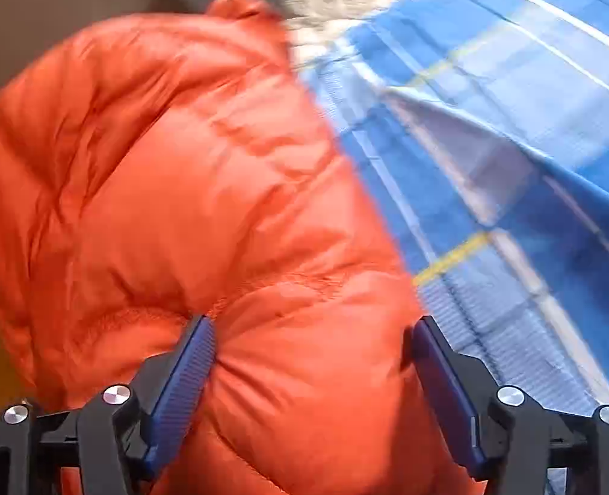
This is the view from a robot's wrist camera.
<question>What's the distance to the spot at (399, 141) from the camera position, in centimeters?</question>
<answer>About 24.6 cm.</answer>
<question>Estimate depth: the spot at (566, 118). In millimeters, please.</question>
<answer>About 161 mm.</answer>
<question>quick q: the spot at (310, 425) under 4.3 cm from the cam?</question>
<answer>Nope.</answer>
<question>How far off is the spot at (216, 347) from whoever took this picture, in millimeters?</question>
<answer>About 113 mm.</answer>
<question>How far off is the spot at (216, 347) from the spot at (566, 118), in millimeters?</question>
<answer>About 210 mm.</answer>
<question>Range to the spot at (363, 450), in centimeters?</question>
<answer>About 8.9 cm.</answer>
